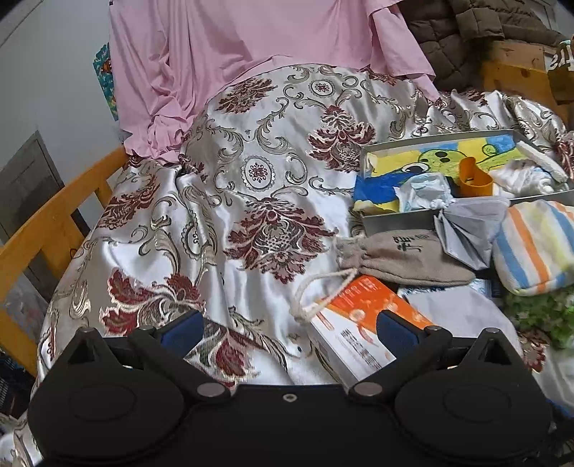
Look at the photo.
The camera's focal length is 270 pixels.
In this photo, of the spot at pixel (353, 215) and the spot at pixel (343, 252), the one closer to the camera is the spot at pixel (343, 252).
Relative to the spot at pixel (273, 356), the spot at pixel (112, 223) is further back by 16.0 cm.
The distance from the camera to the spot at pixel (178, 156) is 60.2 cm.
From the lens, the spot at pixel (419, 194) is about 32.5 cm away.
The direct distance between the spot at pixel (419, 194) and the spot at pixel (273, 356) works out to 27.3 cm.
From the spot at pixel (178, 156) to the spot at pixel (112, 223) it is 30.8 cm.
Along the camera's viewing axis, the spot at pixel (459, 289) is 20.8 cm out.
